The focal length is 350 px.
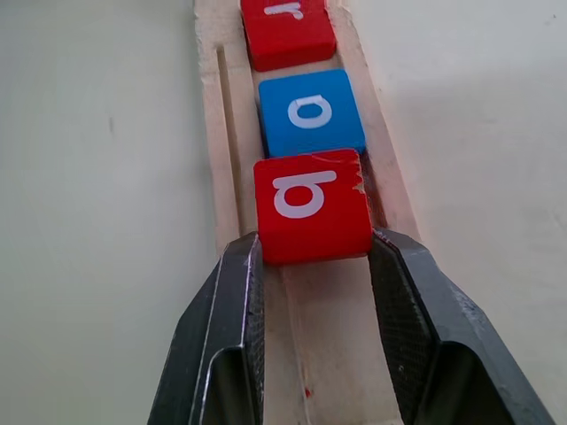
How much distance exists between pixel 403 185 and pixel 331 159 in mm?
27

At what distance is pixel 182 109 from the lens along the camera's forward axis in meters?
0.12

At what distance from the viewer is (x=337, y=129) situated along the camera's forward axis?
10.8 cm

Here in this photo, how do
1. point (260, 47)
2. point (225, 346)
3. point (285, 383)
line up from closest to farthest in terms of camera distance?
point (225, 346)
point (285, 383)
point (260, 47)

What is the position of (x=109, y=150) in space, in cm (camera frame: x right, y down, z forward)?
(-5.8, -2.1, 11.9)

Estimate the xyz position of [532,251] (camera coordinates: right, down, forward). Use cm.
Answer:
(7.6, 1.2, 10.3)

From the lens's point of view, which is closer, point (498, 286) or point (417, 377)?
point (417, 377)

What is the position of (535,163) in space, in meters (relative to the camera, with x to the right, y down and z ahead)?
(0.083, -0.016, 0.111)

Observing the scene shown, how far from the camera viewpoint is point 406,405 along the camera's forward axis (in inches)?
2.71

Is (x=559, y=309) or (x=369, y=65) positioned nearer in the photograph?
(x=559, y=309)

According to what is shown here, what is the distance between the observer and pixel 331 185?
96 millimetres

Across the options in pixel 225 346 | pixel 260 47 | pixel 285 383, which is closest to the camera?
pixel 225 346

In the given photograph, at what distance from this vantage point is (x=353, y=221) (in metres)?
0.09

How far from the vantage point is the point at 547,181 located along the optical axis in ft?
0.36

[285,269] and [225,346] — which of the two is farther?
[285,269]

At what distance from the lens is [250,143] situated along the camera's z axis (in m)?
0.11

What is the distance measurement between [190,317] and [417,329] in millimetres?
41

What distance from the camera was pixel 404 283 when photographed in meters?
0.07

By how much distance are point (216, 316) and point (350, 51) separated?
10.3 centimetres

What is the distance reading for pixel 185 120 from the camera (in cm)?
12.1

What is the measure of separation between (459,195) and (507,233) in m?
0.02

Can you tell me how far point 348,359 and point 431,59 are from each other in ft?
0.35

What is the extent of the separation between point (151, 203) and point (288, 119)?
0.05 metres
